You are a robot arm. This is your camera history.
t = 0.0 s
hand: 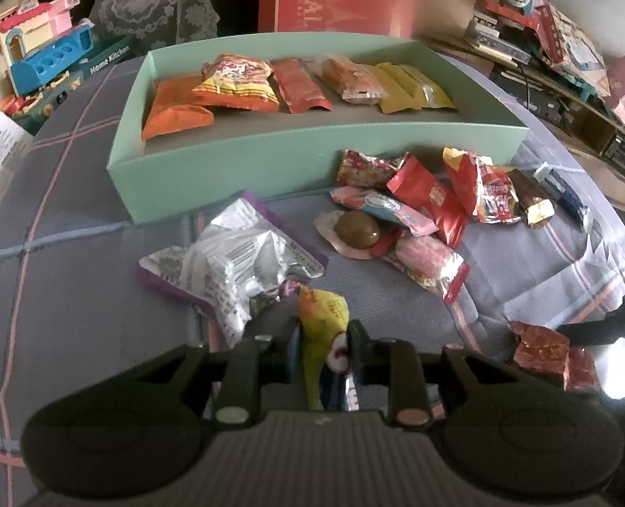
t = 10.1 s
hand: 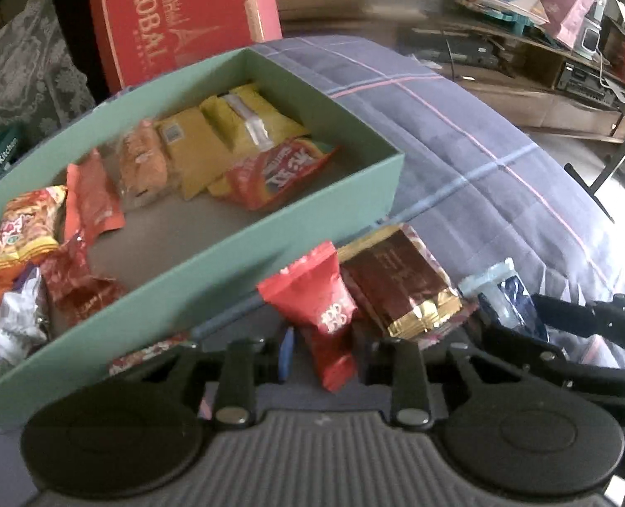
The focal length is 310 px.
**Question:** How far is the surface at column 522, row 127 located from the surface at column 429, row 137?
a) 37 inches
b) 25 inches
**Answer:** a

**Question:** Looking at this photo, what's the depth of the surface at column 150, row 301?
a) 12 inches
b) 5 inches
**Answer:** b

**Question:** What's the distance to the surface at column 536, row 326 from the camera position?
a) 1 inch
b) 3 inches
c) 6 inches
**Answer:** c

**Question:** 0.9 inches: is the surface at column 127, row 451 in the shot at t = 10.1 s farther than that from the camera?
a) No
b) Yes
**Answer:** b

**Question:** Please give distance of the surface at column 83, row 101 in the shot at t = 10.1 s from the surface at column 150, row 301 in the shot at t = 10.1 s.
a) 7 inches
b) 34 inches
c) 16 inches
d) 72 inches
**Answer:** b

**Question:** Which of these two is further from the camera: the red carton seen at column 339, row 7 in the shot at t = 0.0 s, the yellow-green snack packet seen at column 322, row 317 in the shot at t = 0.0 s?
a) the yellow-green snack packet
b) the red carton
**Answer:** b

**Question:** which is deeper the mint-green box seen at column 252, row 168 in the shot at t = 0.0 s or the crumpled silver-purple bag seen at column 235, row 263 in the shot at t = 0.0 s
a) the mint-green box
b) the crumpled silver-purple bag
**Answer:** a

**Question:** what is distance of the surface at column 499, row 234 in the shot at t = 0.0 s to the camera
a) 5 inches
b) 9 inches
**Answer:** b

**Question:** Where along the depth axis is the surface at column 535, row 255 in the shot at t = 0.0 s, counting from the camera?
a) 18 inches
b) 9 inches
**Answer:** b

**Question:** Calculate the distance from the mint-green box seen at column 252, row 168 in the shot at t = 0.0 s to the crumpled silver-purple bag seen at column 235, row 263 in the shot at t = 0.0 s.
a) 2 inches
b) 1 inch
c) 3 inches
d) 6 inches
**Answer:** c

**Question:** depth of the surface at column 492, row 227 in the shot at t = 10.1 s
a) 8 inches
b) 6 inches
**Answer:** a

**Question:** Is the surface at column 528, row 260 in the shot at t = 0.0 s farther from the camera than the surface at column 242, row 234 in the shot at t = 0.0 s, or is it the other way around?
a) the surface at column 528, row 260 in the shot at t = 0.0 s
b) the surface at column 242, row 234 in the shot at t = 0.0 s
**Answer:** a

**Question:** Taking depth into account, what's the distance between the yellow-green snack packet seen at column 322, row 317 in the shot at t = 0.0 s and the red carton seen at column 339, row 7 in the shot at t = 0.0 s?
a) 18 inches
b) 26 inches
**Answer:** b

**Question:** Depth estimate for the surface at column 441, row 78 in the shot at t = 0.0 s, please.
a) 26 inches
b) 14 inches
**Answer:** b

